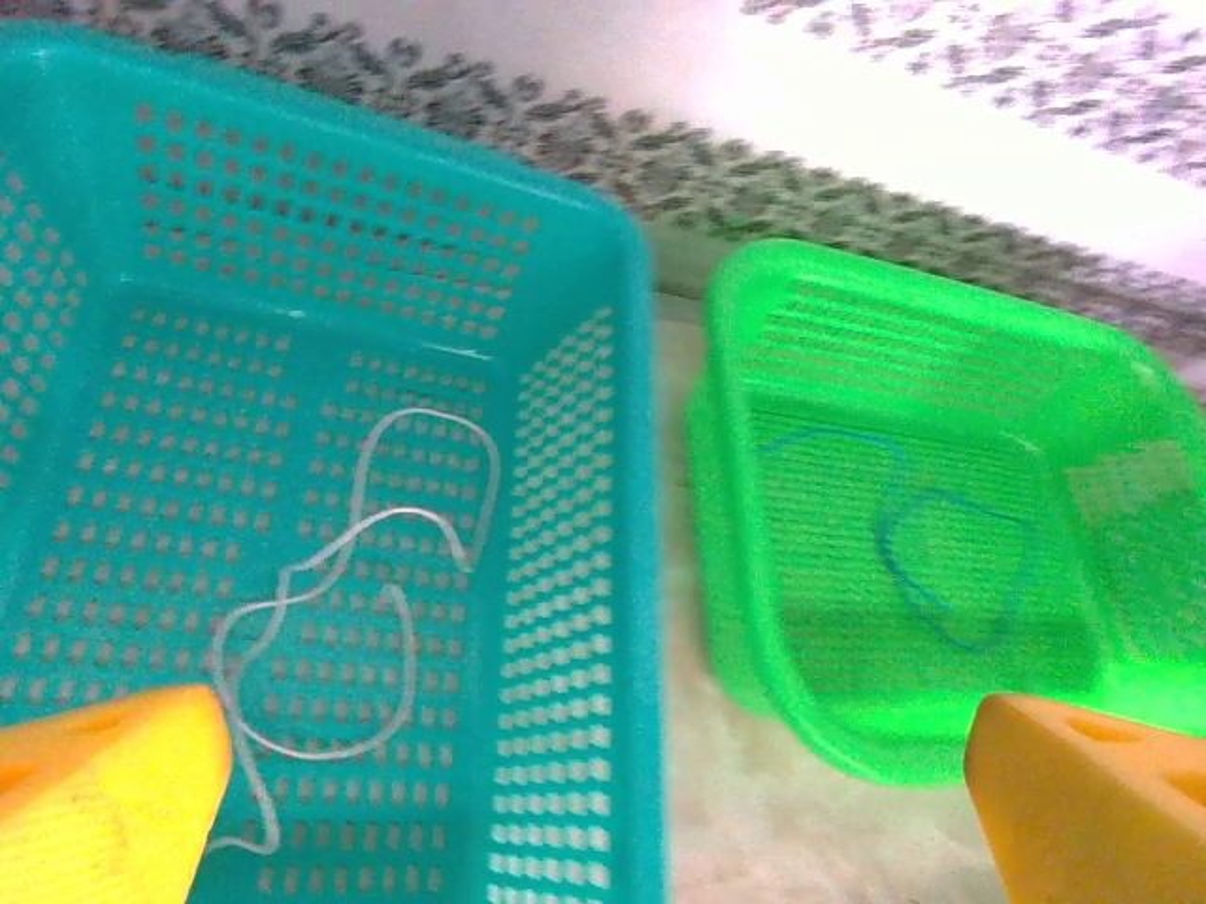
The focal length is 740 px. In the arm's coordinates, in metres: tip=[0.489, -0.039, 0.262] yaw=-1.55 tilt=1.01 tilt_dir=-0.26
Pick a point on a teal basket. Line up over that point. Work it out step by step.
Teal basket: at (249, 264)
Spot straight below the gripper: (347, 815)
Offset right in the picture ≈ -0.084 m
Offset up in the picture ≈ 0.230 m
Picture right, in the arm's axes = (cos(yaw), sin(yaw)) = (cos(-1.55), sin(-1.55)) = (0.021, -1.000)
Picture up, in the arm's axes = (-sin(yaw), cos(yaw)) = (1.000, 0.021)
Move = offset right × picture right + offset up × picture up = -0.084 × (0.021, -1.000) + 0.230 × (1.000, 0.021) = (0.228, 0.089) m
Goal = tip + move = (0.489, -0.039) + (0.228, 0.089) = (0.717, 0.050) m
Distance to move = √(0.228² + 0.089²) = 0.245 m
Already lined up (within 0.02 m)? 0.245 ≥ 0.02, so no
